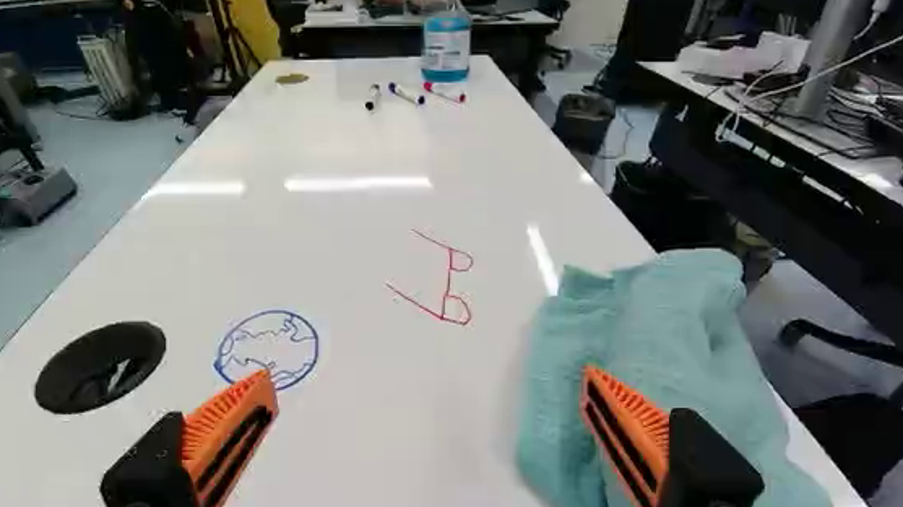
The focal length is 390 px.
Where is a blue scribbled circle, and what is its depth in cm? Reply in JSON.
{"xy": [276, 342], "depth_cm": 31.8}
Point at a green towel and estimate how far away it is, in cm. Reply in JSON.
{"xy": [660, 325], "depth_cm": 25.0}
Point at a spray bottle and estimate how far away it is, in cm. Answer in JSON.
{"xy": [447, 26], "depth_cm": 81.1}
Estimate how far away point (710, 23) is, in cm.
372.1
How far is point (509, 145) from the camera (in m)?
0.619
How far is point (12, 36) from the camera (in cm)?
340.4
